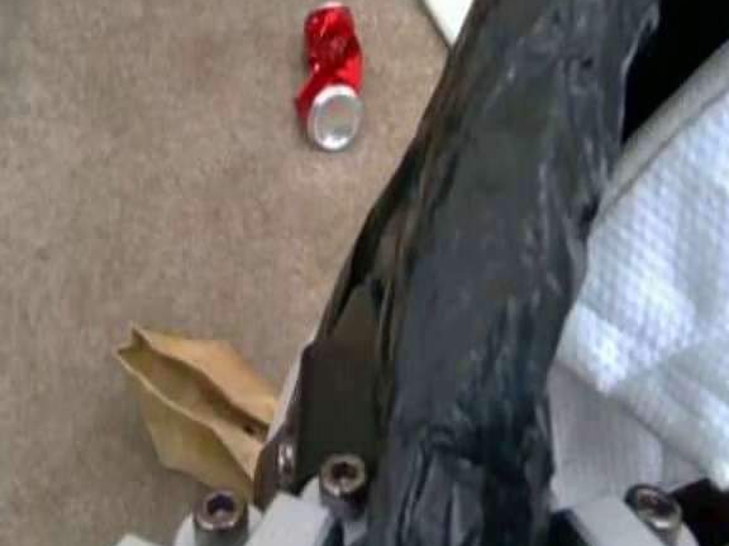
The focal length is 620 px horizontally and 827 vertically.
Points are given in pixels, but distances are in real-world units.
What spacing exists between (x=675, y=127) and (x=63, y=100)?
0.573 m

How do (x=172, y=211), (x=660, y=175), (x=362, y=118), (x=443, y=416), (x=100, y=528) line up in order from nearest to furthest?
(x=443, y=416) < (x=660, y=175) < (x=100, y=528) < (x=172, y=211) < (x=362, y=118)

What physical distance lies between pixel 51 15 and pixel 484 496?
691mm

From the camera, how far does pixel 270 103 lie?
62.9 cm

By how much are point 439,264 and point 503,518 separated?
0.98 inches

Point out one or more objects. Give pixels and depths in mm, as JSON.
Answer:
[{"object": "glossy black bag", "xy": [473, 254], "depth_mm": 79}, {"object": "red can", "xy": [330, 77], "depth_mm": 613}]

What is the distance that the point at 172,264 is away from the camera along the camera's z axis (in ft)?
1.767

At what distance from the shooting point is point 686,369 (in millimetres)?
169

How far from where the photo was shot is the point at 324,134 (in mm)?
599

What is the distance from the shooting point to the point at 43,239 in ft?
1.738

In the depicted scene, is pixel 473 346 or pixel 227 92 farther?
pixel 227 92

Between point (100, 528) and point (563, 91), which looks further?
point (100, 528)

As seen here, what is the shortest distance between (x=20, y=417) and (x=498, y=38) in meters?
0.484

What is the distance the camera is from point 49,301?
50.7cm

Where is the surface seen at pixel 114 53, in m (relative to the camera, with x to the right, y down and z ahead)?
(-0.254, -0.167, 0.627)

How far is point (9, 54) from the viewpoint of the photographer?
60.6 cm

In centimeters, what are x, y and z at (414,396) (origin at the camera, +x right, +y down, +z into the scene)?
(0.6, 1.1, 7.6)

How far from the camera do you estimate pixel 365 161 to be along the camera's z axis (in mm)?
616
